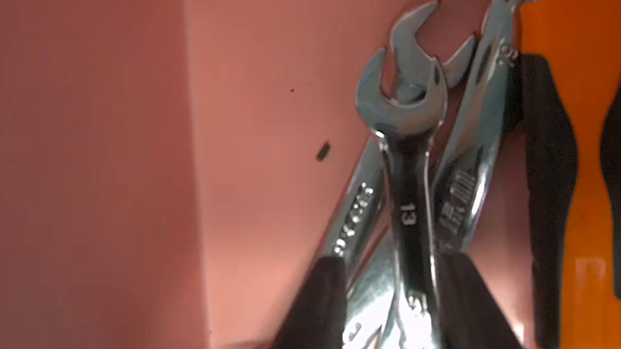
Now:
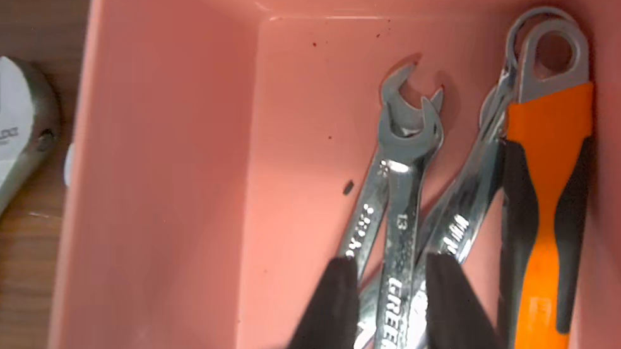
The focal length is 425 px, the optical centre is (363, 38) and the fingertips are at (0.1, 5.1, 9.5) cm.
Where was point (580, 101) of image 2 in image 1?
out of view
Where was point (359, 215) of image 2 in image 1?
[351, 199]
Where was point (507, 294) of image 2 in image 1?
[544, 256]
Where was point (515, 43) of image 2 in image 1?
out of view
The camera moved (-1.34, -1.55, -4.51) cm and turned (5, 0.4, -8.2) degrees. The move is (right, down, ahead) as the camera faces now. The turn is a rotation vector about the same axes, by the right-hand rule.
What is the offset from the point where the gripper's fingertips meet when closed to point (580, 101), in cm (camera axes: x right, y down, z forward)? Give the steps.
Match in image 1: out of view, so can't triangulate
Depth by eye ≈ 15.8 cm
Right of the camera = (x - centre x) * depth / focal length = (580 - 363) * 15.8 / 425 = 8.1 cm
Down from the camera = (y - centre y) * depth / focal length = (101 - 38) * 15.8 / 425 = 2.3 cm
From the fingertips = (right, down, depth) - fingertips = (8.1, 2.3, 15.8) - (0.1, 5.1, 9.5) = (8.0, -2.8, 6.3) cm
If I closed now, would that point be between the fingertips? no
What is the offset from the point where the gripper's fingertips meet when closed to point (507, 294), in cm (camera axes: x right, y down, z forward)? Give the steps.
Match in image 1: (544, 256)
Lens distortion: small, but non-square pixels can throw off triangulation
Depth by eye ≈ 15.4 cm
Right of the camera ≈ 5.2 cm
Down from the camera ≈ 8.7 cm
From the fingertips = (right, down, depth) - fingertips = (5.2, 8.7, 15.4) - (0.1, 5.1, 9.5) = (5.1, 3.6, 5.9) cm
If I closed now, would that point be between the fingertips? no
